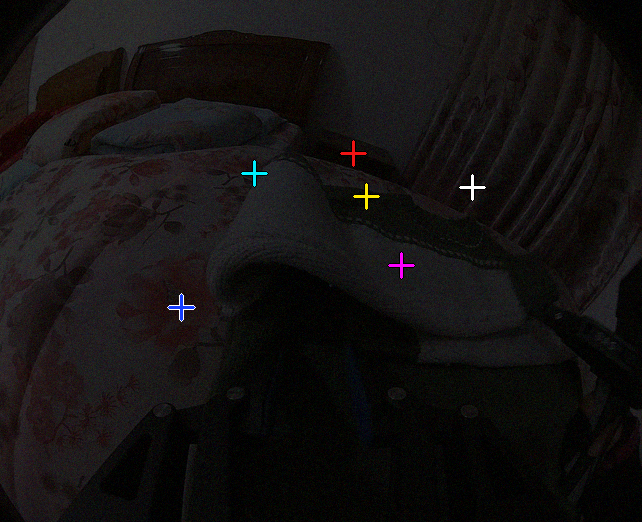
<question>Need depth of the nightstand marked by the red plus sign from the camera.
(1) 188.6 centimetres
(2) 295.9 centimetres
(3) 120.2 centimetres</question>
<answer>(3)</answer>
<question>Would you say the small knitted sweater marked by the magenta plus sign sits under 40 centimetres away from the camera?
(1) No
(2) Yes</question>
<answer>(2)</answer>
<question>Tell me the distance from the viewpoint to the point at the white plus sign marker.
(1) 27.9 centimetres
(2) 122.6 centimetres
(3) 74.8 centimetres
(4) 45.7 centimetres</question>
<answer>(3)</answer>
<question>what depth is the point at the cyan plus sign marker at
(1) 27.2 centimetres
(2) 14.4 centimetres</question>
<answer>(1)</answer>
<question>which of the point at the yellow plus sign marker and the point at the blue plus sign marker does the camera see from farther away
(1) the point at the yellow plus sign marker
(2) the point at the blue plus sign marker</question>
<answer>(1)</answer>
